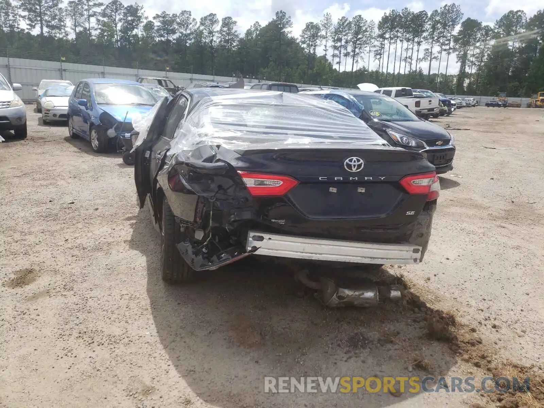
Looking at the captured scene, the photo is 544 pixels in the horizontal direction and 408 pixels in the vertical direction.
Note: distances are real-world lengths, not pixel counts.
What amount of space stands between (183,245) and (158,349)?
70 centimetres

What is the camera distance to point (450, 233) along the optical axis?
5055 mm

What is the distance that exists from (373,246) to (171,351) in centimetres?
143

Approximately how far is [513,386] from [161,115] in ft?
12.4

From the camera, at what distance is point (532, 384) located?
8.11ft

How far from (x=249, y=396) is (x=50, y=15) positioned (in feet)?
237

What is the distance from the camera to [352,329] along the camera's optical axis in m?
2.93

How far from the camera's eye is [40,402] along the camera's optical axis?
7.27 feet

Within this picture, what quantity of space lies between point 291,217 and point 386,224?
26.4 inches

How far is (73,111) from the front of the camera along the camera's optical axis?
10.3 metres

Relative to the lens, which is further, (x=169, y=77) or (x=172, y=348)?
(x=169, y=77)

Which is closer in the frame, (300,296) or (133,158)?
(300,296)

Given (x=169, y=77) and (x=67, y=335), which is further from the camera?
(x=169, y=77)

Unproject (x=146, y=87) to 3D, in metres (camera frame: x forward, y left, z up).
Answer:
(10.39, 3.07, 2.83)

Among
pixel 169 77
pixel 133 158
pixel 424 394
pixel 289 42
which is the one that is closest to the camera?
pixel 424 394

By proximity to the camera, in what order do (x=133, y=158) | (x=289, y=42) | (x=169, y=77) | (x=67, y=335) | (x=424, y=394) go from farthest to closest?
(x=289, y=42), (x=169, y=77), (x=133, y=158), (x=67, y=335), (x=424, y=394)

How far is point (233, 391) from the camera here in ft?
7.68

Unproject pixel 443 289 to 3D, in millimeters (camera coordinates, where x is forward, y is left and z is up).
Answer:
(3617, -1450, -727)

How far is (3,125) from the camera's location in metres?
9.74

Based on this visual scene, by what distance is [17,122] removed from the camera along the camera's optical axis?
9977mm

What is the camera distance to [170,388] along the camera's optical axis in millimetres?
2348

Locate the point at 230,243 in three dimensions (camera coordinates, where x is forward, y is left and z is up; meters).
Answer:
(2.71, 0.26, -0.25)

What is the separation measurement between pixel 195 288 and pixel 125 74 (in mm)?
32683
